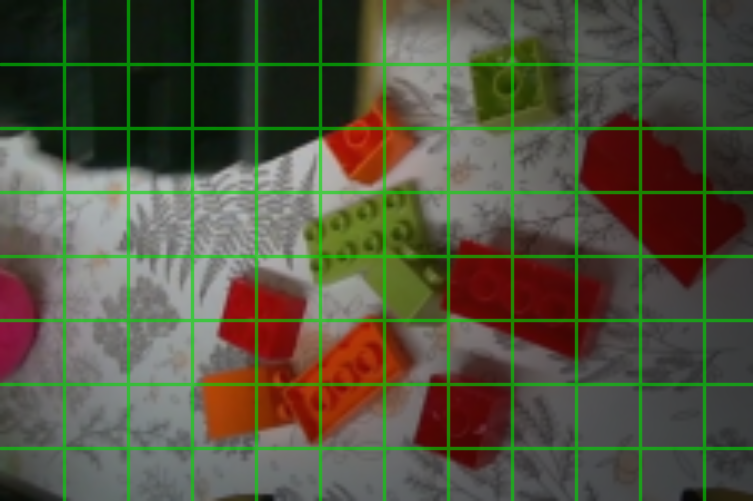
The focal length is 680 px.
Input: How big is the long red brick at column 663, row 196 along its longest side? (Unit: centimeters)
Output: Around 6.6 cm
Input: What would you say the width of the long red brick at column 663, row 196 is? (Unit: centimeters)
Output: Around 3.4 cm
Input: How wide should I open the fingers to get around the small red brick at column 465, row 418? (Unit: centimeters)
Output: Around 3.6 cm
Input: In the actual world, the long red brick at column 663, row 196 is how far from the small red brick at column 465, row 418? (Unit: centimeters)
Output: Around 11.9 cm
